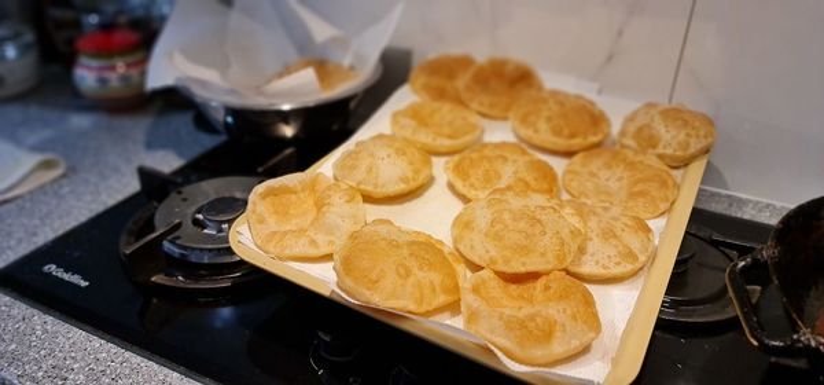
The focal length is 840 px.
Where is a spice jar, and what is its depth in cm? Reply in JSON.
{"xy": [110, 68], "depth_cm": 114.1}
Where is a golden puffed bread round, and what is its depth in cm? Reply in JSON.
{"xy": [530, 315], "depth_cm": 68.5}
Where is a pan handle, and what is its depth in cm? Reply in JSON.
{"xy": [750, 308], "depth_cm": 69.4}
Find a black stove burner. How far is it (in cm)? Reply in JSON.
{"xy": [190, 238], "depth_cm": 82.8}
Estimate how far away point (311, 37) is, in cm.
111.5
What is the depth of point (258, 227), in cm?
76.1
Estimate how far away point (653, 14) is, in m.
0.954
